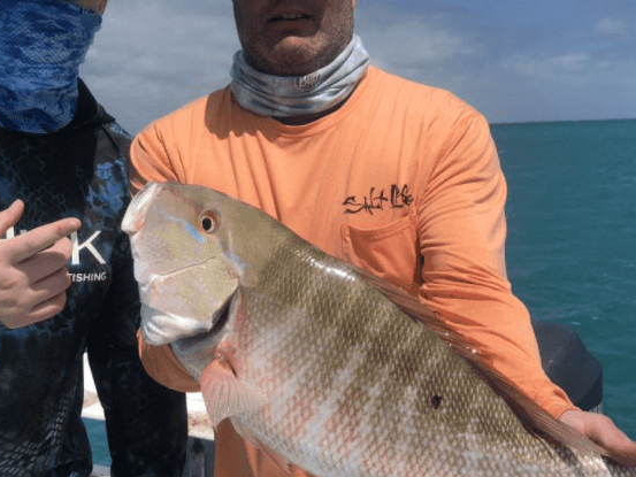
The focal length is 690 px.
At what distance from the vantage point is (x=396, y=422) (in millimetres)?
1817

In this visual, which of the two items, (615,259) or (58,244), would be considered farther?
(615,259)

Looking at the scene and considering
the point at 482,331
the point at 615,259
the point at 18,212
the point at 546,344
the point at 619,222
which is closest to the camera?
the point at 18,212

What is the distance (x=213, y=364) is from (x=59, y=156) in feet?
3.02

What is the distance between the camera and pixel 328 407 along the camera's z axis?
179 centimetres

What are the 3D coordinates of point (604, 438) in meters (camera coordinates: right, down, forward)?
(0.73, 0.51, 1.86)

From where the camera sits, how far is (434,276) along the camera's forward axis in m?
2.08

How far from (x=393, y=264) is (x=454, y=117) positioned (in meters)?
0.52

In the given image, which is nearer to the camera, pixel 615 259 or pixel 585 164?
pixel 615 259

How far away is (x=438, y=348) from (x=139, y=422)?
48.5 inches

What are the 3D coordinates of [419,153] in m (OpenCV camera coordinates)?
(0.32, -0.27, 2.18)

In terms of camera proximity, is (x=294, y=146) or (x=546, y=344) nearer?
(x=294, y=146)

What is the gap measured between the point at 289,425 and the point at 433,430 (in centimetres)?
37

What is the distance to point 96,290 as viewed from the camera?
7.30 feet

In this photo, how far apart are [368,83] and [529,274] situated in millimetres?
18425

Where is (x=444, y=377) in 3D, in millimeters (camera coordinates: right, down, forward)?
(327, 360, 1863)

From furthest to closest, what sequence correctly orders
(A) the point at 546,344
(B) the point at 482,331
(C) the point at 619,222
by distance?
(C) the point at 619,222
(A) the point at 546,344
(B) the point at 482,331

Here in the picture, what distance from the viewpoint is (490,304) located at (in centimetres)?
203

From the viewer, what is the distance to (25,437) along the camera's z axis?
215cm

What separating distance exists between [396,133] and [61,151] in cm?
110

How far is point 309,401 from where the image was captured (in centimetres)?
179

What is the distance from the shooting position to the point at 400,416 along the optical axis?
5.98 ft

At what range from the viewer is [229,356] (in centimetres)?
185
